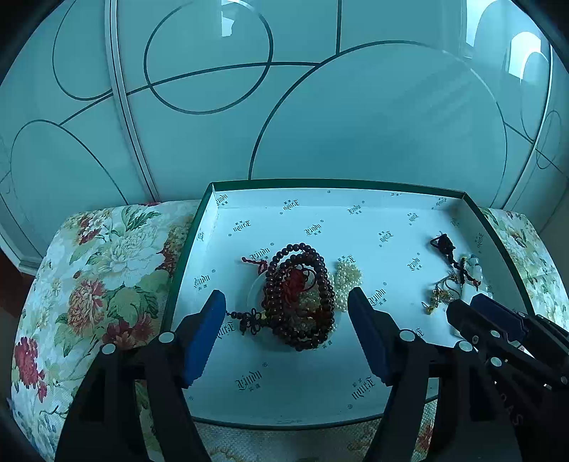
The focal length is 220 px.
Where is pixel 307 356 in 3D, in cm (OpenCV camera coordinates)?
(1.4, 8.3, 13.6)

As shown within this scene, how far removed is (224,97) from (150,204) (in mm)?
169

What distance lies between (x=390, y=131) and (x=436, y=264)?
17.1 centimetres

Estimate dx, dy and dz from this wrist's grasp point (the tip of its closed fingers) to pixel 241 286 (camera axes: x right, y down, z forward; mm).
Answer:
(-37, 5, 43)

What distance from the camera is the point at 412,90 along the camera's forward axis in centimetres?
18.7

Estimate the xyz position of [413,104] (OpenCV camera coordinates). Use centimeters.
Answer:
(15.7, -16.6, 20.1)

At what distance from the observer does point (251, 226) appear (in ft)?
0.723

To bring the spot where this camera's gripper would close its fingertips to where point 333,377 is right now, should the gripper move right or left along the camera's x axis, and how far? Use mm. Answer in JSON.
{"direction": "right", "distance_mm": 32}

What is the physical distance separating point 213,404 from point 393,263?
0.632 feet

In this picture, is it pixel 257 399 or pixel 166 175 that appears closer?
pixel 257 399

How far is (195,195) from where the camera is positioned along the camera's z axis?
298 mm

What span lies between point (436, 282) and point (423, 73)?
9.55 inches

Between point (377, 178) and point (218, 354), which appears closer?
point (218, 354)

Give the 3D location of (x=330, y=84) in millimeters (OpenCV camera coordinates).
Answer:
(47, -168, 194)

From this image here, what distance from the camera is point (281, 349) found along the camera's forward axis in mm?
140

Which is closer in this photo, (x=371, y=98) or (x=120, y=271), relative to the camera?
(x=120, y=271)

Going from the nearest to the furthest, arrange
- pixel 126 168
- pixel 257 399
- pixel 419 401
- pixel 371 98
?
pixel 419 401
pixel 257 399
pixel 371 98
pixel 126 168

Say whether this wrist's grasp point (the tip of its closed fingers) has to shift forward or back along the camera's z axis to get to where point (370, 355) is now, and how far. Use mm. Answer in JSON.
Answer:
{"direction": "back", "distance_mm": 53}

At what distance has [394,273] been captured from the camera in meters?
0.183

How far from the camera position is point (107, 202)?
28.9 centimetres

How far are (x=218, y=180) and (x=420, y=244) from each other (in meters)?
0.266

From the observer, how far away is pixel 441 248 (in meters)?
0.197

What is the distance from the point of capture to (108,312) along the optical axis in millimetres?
147

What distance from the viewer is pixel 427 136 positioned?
0.231 m

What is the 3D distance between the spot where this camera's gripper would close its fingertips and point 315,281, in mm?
32

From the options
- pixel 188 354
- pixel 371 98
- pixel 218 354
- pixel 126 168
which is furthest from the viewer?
pixel 126 168

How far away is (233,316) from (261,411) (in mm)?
74
